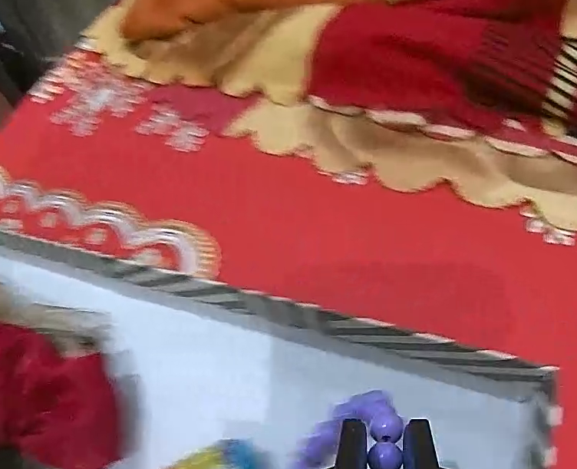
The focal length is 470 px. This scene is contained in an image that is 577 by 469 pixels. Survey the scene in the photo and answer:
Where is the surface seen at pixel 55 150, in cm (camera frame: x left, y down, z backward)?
(17.3, -6.7, -31.8)

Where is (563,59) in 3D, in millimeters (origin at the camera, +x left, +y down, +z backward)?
(-142, -102, -213)

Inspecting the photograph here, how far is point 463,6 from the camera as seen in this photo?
24.8cm

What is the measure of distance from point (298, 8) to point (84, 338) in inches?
8.80

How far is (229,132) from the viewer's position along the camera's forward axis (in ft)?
0.882

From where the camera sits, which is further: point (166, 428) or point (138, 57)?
point (138, 57)

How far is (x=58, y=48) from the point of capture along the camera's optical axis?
2.969ft

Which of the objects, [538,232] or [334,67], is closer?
[538,232]

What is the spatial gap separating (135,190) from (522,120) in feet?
0.710

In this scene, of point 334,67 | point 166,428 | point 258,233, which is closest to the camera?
point 166,428

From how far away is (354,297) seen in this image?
0.196 meters

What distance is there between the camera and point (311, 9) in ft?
0.883

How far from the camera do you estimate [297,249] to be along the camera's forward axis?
21.5cm

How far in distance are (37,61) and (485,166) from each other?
1106 mm

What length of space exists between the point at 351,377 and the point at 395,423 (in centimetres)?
5.1

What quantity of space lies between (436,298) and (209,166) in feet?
0.472

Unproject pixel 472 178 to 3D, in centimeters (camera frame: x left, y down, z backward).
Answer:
(-8.5, -2.8, -21.2)

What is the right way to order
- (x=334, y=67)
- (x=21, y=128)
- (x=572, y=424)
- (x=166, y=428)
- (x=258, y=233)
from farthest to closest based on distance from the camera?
(x=21, y=128) → (x=334, y=67) → (x=258, y=233) → (x=166, y=428) → (x=572, y=424)

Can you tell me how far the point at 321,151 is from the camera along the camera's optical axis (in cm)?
24.1

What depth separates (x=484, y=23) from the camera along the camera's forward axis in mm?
234

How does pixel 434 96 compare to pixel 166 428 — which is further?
pixel 434 96

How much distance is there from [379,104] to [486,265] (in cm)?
10.7

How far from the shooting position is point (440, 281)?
191 mm
